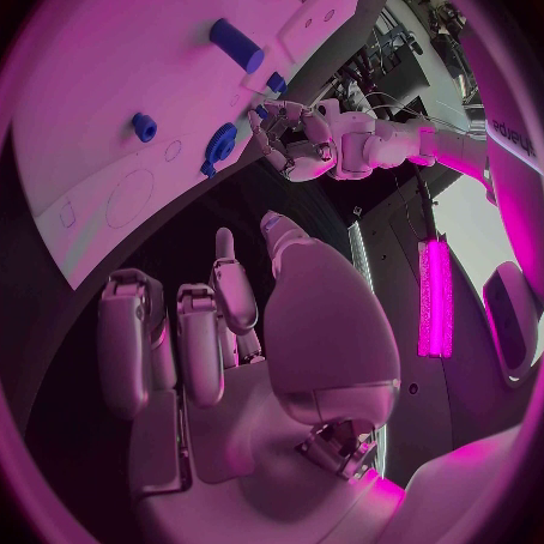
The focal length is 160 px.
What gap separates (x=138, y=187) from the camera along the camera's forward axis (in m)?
0.12

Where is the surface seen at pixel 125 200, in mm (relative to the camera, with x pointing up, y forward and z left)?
(57, 114, 147)

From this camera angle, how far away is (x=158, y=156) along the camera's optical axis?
4.77 inches

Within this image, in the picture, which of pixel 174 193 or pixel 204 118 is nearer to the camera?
pixel 204 118

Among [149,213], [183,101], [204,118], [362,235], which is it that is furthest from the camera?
[362,235]

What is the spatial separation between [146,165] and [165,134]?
0.03 meters

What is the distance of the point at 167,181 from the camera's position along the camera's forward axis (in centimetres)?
16.5

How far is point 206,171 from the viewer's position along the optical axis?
230 millimetres

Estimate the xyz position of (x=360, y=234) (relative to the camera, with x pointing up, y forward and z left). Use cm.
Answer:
(55.5, 270.7, -163.9)

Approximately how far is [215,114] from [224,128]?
1.55 inches

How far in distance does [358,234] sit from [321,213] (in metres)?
1.23

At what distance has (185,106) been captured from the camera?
0.10 metres

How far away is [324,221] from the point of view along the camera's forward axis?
6.454 feet

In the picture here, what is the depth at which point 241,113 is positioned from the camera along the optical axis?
7.98 inches

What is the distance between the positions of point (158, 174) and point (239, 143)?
0.21m

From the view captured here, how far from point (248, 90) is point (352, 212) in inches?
130.03

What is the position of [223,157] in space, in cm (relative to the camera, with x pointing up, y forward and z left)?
(14.9, 22.7, 7.8)

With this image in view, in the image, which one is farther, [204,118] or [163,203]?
[163,203]

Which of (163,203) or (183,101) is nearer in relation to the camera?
(183,101)

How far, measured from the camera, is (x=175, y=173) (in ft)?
0.56

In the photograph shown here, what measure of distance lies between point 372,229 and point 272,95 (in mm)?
2900

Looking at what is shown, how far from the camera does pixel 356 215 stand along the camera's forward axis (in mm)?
2907

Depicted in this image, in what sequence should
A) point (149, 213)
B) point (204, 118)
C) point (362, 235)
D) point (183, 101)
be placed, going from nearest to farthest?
1. point (183, 101)
2. point (204, 118)
3. point (149, 213)
4. point (362, 235)
